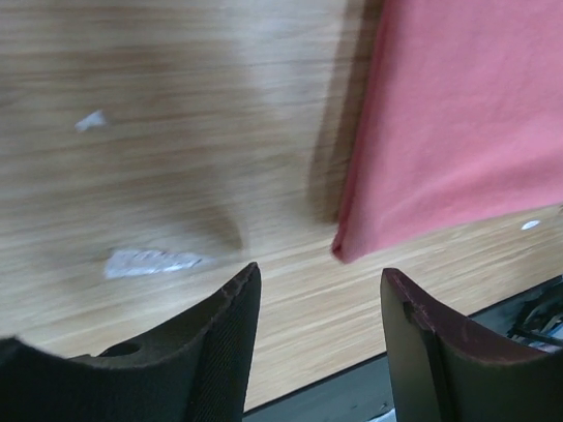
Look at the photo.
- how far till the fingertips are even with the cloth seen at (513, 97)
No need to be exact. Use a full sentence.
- Looking down the gripper's axis, the fingertips are behind the cloth seen at (513, 97) by 6 centimeters.
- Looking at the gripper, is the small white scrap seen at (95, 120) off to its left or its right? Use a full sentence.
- The side of the gripper that the small white scrap seen at (95, 120) is on is the left.
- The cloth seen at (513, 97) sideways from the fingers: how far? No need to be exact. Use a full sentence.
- The left-right offset of the cloth seen at (513, 97) with respect to the end effector is 7 centimeters to the right.
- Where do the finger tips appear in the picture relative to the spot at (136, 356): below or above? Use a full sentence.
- The finger tips appear above the spot at (136, 356) in the picture.
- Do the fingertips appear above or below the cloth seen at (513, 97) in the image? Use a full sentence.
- The fingertips appear below the cloth seen at (513, 97) in the image.
